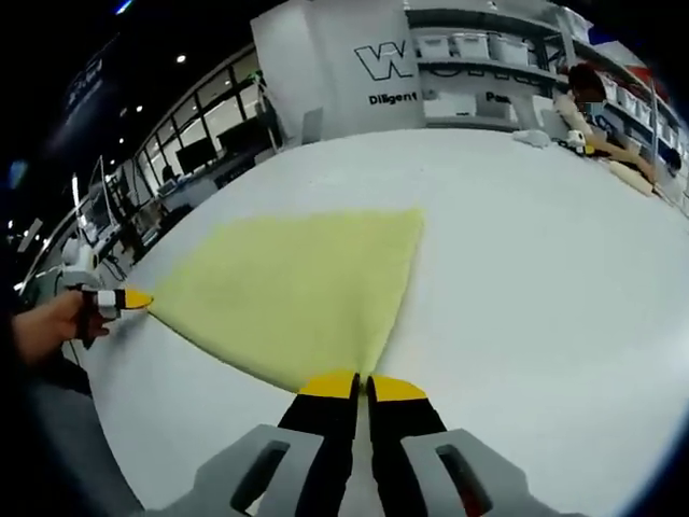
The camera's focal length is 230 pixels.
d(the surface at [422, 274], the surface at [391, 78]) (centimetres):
255.6
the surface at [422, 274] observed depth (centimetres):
19.3
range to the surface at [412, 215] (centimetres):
26.4
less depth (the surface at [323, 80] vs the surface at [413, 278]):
surface at [413, 278]
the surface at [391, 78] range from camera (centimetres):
174.1
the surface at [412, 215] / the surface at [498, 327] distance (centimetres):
17.0
